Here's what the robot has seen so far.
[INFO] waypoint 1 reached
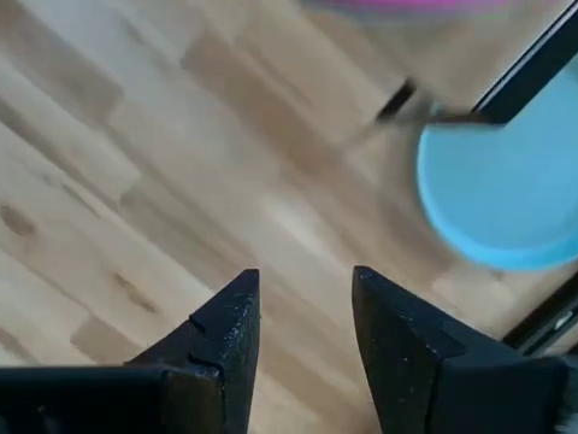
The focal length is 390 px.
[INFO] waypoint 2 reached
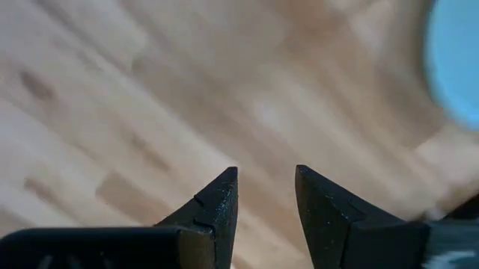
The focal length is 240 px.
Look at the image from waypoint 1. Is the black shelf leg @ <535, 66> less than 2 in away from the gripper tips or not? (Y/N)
N.
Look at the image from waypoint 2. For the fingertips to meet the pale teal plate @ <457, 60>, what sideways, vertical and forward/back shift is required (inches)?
Right by 6.7 in; up by 1.7 in; forward by 4.7 in.
